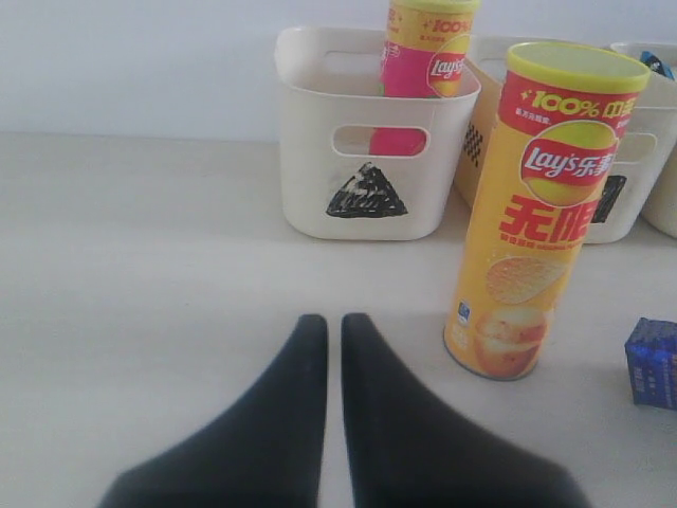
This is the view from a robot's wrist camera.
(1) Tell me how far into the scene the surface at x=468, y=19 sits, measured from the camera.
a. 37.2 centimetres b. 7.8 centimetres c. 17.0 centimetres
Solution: a.
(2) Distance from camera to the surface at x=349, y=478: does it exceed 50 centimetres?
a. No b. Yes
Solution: a.
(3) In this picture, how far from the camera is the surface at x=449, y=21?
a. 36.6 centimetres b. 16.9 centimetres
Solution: a.
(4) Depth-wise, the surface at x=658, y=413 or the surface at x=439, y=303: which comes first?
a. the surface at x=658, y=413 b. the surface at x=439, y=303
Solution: a.
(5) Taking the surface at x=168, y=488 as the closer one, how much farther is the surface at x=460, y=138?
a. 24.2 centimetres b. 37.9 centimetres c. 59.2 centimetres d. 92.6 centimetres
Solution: b.
